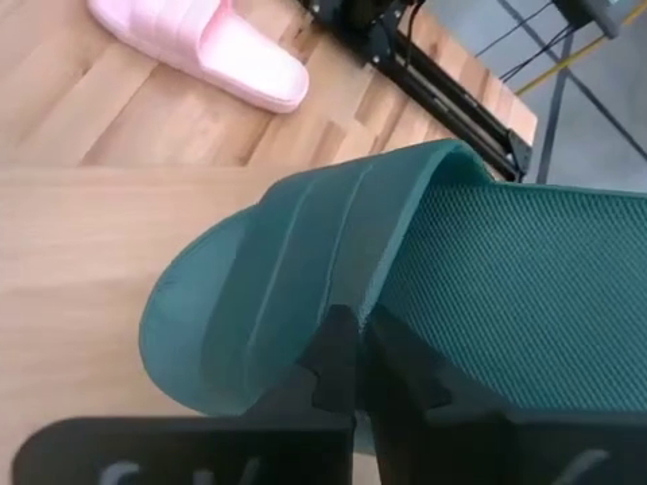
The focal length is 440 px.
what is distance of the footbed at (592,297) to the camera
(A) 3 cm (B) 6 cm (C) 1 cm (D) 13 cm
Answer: (D) 13 cm
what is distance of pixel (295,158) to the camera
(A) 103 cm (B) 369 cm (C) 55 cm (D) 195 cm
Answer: (C) 55 cm
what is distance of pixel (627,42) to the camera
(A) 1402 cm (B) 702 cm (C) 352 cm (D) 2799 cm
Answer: (C) 352 cm
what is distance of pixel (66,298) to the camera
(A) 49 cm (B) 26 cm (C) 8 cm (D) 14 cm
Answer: (B) 26 cm
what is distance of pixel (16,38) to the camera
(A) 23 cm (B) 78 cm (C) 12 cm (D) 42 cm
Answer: (D) 42 cm
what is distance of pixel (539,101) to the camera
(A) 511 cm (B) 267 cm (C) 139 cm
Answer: (B) 267 cm
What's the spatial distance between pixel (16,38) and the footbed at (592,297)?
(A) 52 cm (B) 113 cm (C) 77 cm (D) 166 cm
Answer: (A) 52 cm
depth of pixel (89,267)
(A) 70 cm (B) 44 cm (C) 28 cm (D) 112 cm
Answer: (C) 28 cm
